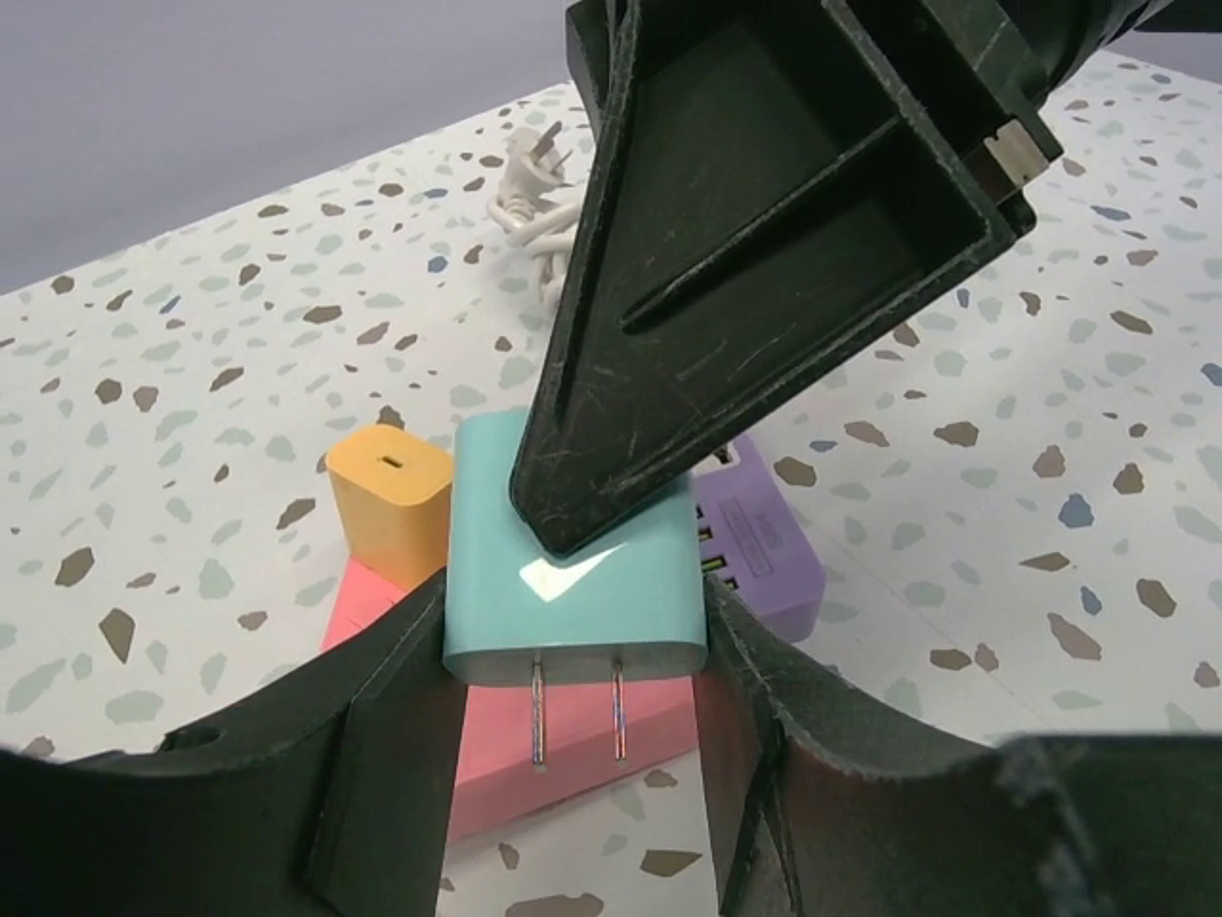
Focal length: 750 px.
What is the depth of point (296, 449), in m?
0.344
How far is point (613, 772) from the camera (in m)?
0.232
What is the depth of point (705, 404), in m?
0.114
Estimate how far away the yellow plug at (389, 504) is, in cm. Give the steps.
Physical size ≈ 5.2 cm
Edges: (389, 426), (389, 581)
Apparent size = 581 − 426 = 155 px
Depth = focal length × physical size / apparent size = 750 × 5.2 / 155 = 25.2 cm
